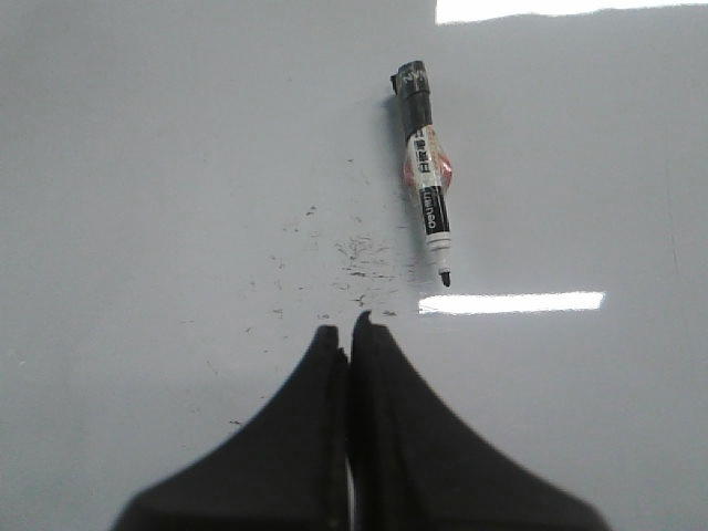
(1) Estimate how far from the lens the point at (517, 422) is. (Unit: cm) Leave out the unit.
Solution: 31.7
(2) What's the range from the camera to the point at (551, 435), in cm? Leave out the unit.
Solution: 31.5
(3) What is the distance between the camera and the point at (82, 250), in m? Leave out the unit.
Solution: 0.348
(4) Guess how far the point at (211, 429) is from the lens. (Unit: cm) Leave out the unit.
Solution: 32.6
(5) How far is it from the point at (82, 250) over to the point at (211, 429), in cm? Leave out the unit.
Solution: 14.0
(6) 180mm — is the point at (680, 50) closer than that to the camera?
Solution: no
